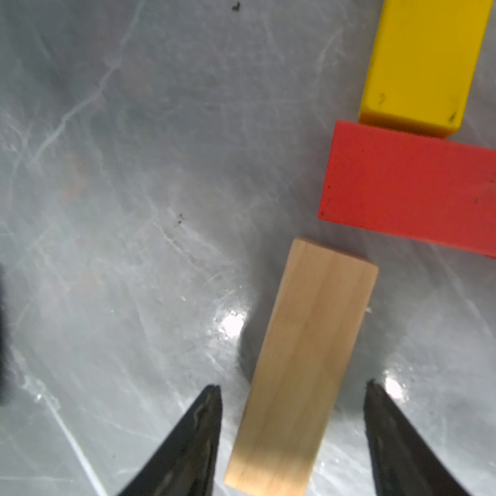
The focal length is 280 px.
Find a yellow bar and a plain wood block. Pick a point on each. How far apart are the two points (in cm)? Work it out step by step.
Yellow bar: at (430, 33), depth ≈ 8.1 cm
Plain wood block: at (328, 280), depth ≈ 9.0 cm
Offset in the image plane ≈ 7.4 cm
Depth offset = 9.0 - 8.1 = 0.9 cm
Total distance = √(offset in the image plane² + depth offset²) = √(7.4² + 0.9²) = 7.5 cm
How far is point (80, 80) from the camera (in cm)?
10.5
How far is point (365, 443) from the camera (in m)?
0.110
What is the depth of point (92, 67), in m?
0.104
